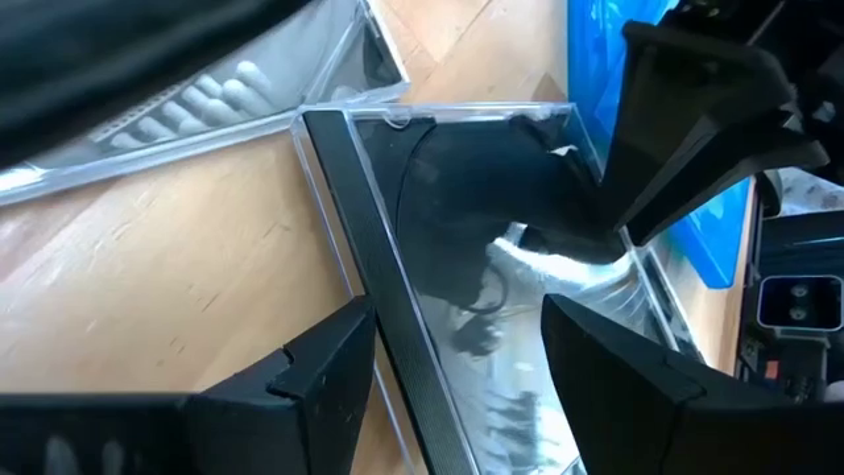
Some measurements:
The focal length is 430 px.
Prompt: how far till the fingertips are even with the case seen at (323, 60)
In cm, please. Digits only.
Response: 6.7

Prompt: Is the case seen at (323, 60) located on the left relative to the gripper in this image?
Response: Yep.

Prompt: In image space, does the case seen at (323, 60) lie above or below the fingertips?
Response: Above.

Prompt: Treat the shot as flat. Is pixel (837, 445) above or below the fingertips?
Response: Below.

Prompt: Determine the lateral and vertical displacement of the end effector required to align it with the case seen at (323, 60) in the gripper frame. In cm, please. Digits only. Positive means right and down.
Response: (-4.6, -6.5)

